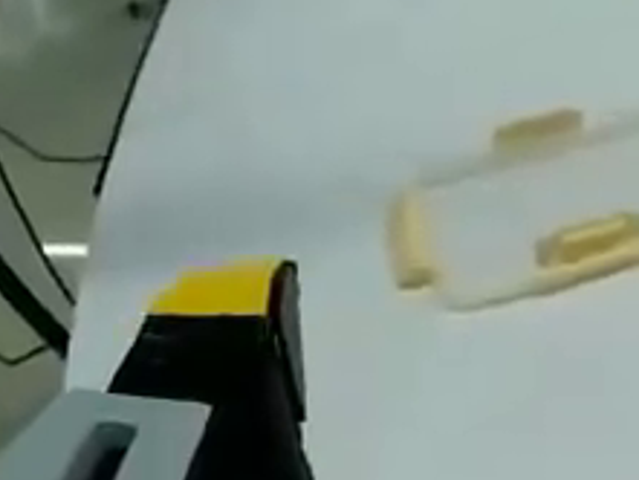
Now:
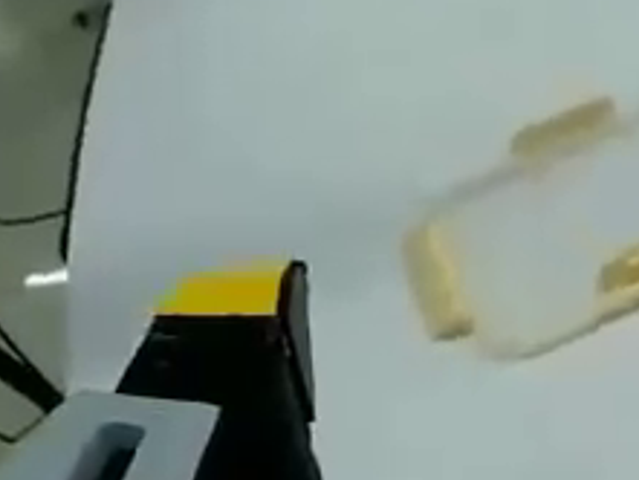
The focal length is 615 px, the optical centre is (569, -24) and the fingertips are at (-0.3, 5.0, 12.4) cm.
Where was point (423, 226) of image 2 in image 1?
[404, 198]
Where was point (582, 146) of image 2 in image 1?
[551, 151]
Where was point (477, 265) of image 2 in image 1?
[444, 232]
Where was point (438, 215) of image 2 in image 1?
[417, 191]
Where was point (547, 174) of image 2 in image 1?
[513, 170]
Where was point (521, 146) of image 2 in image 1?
[501, 138]
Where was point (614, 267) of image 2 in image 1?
[550, 241]
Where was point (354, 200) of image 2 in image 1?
[354, 171]
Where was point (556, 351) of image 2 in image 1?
[496, 308]
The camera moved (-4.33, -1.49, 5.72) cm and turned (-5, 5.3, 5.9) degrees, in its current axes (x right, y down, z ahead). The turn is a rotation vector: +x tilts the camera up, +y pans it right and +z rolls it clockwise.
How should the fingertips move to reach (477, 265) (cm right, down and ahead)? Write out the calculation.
In image 1: (444, 232)
Lens distortion: large, but it has little effect on this depth
Corrected for the turn = (444, 232) rotated by (5, -5.3, -5.9) degrees = (413, 190)
Parallax in y = 190 − 265 = -75 px
Pixels from centre = 190 − (-24) = 214 px
Depth = (focal length × move down − pixels from centre × move ahead) / parallax = (615 × (-1.49) − 214 × 5.72) / (-75) = (-916.35 − 1224.08) / (-75) = -2140.43 / (-75) = 28.5 cm
Right of the camera ≈ -4.7 cm
Down from the camera ≈ 14.7 cm
Offset = (right, down, depth) − fingertips = (-4.7, 14.7, 28.5) − (-0.3, 5.0, 12.4) = (-4.4, 9.7, 16.1) cm
Between the fingers? no
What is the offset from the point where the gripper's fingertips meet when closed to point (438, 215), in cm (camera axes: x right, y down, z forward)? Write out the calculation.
In image 1: (417, 191)
Lens distortion: large, but it has little effect on this depth
Corrected for the turn = (417, 191) rotated by (5, -5.3, -5.9) degrees = (381, 154)
Parallax in y = 154 − 215 = -61 px
Pixels from centre = 154 − (-24) = 178 px
Depth = (focal length × move down − pixels from centre × move ahead) / parallax = (615 × (-1.49) − 178 × 5.72) / (-61) = (-916.35 − 1018.16) / (-61) = -1934.51 / (-61) = 31.7 cm
Right of the camera ≈ -7.3 cm
Down from the camera ≈ 13.3 cm
Offset = (right, down, depth) − fingertips = (-7.3, 13.3, 31.7) − (-0.3, 5.0, 12.4) = (-7.0, 8.3, 19.3) cm
Between the fingers? no
